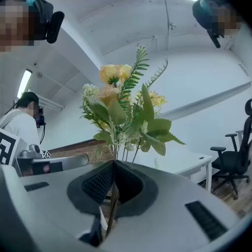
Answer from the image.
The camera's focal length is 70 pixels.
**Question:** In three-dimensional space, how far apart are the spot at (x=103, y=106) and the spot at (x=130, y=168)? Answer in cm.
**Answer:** 9.1 cm.

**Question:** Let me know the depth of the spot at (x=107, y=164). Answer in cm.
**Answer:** 8.7 cm.

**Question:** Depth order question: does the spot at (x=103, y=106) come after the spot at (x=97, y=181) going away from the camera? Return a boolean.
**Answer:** True

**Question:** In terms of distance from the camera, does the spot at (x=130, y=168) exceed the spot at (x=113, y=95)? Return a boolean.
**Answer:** False

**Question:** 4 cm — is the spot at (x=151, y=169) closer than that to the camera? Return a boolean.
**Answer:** False

